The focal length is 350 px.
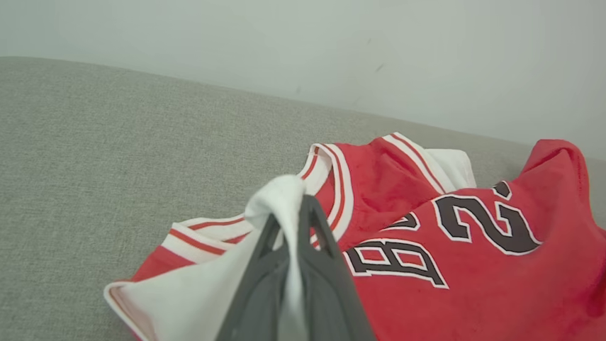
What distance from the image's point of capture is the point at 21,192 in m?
0.197

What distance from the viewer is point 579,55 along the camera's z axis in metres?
0.584

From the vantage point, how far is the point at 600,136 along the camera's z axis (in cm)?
71.2

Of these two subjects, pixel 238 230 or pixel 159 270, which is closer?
pixel 159 270

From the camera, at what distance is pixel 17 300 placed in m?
0.153

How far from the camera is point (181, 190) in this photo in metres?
0.226

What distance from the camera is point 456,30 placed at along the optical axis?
52.9 cm

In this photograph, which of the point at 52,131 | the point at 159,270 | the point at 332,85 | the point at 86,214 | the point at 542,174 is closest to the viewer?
the point at 159,270

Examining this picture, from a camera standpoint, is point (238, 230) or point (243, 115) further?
point (243, 115)

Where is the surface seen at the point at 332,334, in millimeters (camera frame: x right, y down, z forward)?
(5, 30, 63)

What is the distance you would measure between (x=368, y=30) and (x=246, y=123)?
29.8 cm

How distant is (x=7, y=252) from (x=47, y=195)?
4.1cm

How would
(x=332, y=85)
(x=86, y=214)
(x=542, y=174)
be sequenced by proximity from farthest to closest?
(x=332, y=85), (x=542, y=174), (x=86, y=214)

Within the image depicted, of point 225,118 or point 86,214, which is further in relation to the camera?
point 225,118

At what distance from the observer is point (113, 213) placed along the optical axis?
20.1 cm

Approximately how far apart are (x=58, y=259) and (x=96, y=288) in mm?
28

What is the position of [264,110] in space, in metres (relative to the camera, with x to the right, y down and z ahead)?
(-0.038, -0.059, 0.337)

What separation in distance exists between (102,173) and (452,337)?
23.0 centimetres

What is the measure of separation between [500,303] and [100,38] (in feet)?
1.777

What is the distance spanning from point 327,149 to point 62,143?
195mm

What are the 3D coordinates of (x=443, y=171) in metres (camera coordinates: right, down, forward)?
(0.115, 0.001, 0.292)

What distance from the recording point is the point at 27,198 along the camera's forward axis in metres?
0.195

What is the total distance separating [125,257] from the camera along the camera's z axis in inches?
7.17
